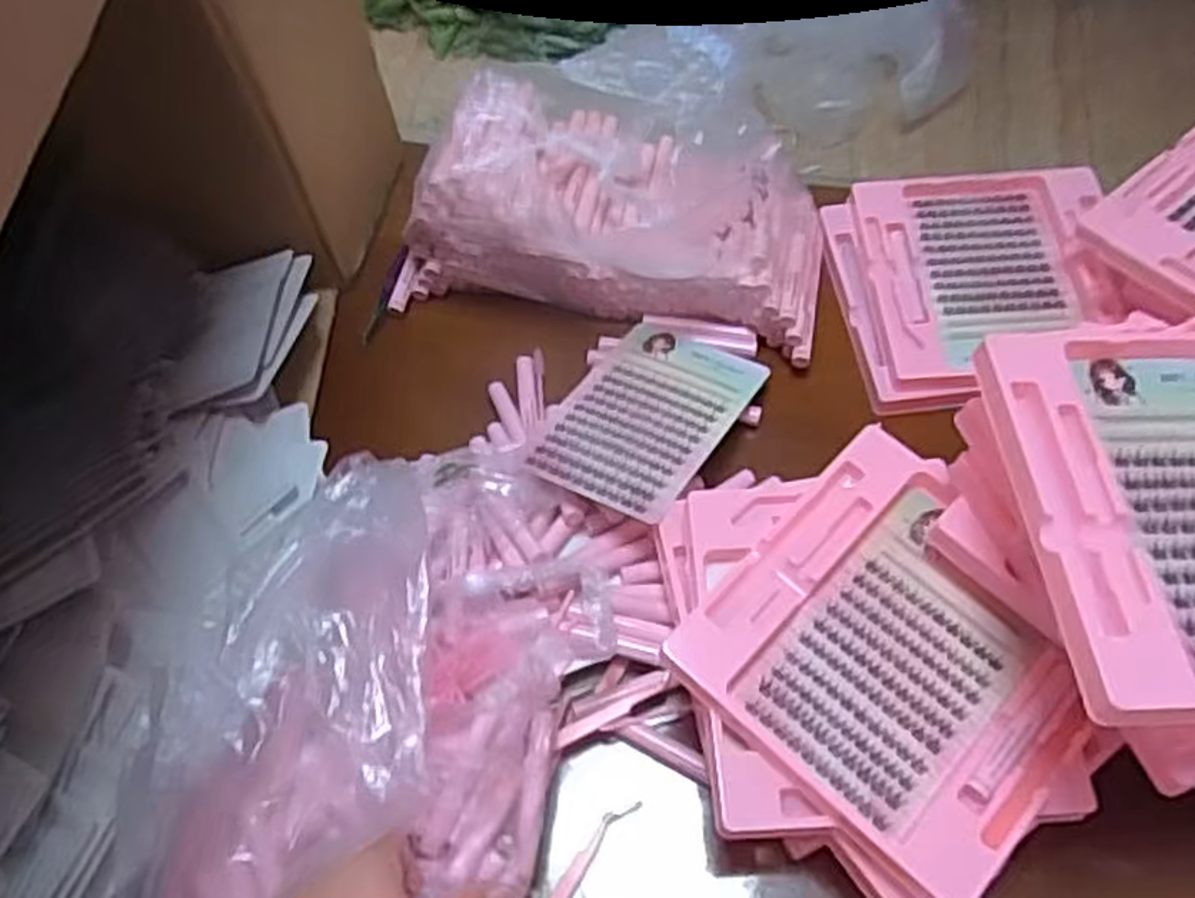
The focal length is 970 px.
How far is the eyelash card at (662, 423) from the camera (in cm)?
66.3
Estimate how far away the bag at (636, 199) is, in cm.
72.9
